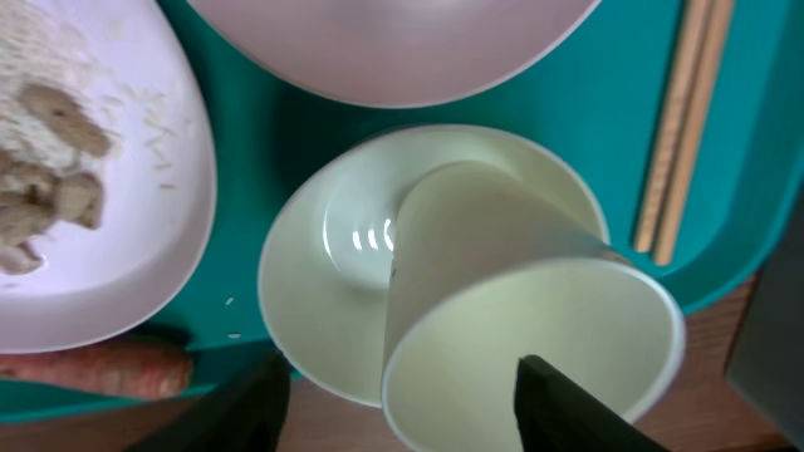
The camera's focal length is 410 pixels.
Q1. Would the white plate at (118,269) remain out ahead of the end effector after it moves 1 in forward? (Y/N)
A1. Y.

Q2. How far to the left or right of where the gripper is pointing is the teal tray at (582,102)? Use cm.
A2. 7.1 right

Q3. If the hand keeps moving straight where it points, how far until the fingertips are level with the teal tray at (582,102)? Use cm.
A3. 9.4

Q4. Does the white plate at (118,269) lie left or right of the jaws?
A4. left

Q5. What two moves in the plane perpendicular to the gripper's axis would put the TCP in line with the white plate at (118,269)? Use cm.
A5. 12.3 left, 2.1 down

